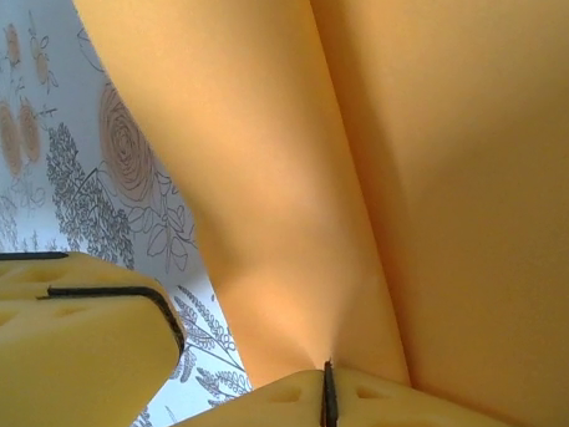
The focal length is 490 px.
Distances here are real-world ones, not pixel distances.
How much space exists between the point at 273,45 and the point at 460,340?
2.20 inches

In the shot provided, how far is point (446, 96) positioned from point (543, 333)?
0.119 ft

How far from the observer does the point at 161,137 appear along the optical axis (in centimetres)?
10.1

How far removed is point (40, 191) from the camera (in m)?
0.240

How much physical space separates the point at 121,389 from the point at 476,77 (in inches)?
2.99

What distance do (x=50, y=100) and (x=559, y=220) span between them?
0.656ft

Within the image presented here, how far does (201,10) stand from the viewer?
0.264 ft

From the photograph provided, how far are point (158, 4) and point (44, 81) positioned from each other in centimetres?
14.4

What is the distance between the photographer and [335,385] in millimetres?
82

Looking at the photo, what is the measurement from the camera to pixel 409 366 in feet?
0.277

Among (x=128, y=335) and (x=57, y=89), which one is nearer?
(x=128, y=335)

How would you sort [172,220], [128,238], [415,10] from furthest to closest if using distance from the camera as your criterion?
[128,238] > [172,220] > [415,10]

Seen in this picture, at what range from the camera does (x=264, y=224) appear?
9.1 cm

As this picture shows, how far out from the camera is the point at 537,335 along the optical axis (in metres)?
0.066

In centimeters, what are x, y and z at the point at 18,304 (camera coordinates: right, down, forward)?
(-4.7, 1.6, 9.0)

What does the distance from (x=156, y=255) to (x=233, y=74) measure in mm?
88

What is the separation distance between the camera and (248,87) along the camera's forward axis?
0.266ft

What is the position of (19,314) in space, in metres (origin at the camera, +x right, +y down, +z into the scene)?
(-0.045, 0.017, 0.086)

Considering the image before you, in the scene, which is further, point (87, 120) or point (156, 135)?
point (87, 120)

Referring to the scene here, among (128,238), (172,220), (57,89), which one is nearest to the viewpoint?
(172,220)

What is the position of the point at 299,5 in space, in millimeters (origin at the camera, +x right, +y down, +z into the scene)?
(2, -34, 79)

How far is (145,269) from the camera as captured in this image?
0.164 meters

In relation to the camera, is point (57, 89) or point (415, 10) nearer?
point (415, 10)
